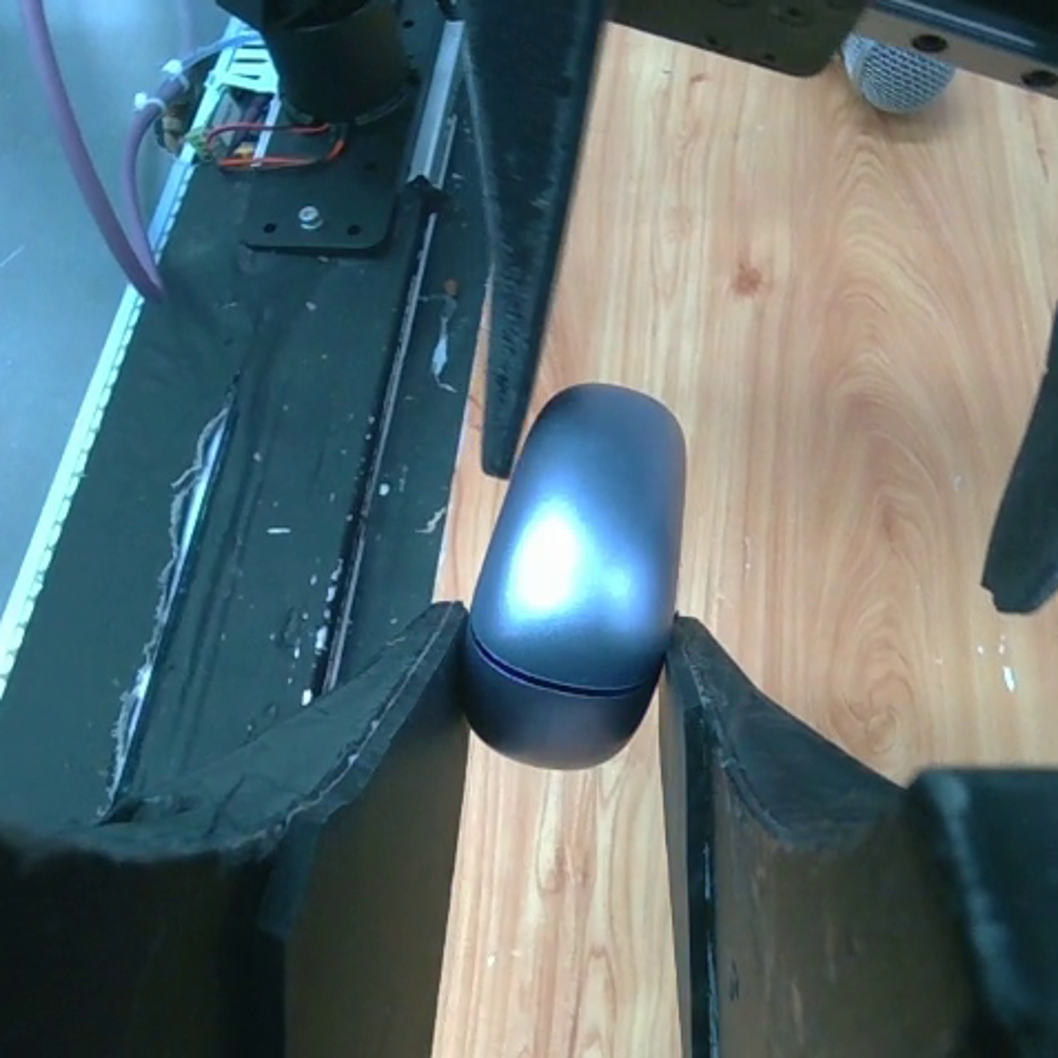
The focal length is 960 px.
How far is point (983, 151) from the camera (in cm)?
44.6
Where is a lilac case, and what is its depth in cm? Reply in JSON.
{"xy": [575, 571], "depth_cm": 12.1}
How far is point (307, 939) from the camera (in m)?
0.069
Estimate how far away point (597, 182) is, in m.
0.451
